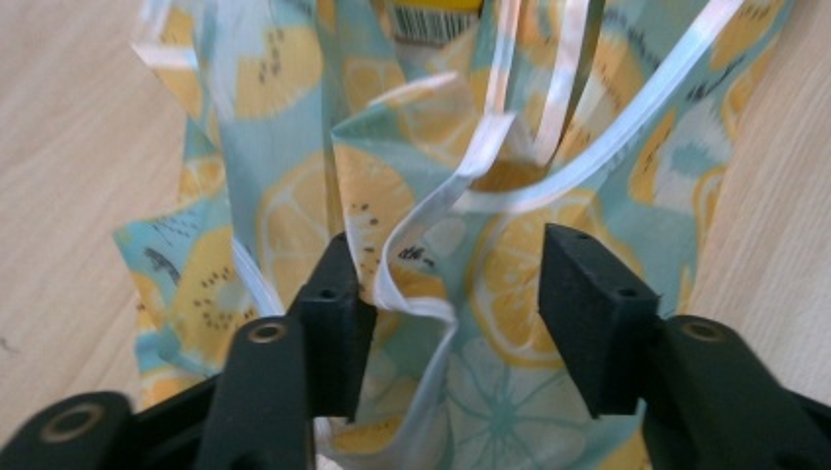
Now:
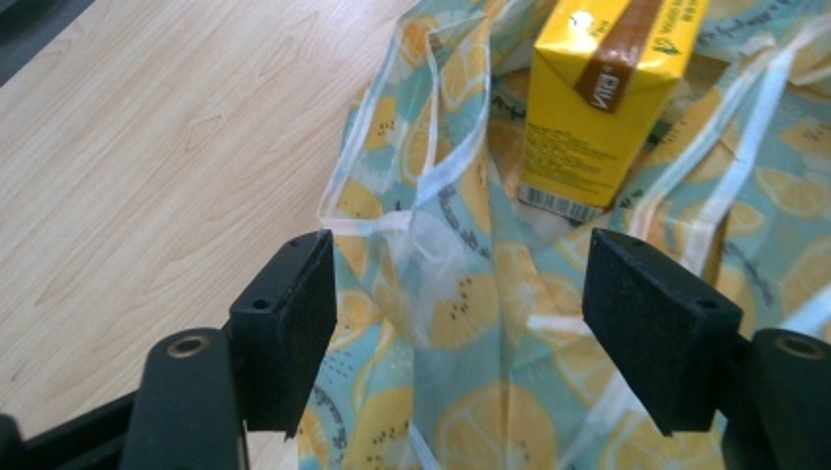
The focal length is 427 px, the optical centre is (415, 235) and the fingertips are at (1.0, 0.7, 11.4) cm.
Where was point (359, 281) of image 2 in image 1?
[197, 123]
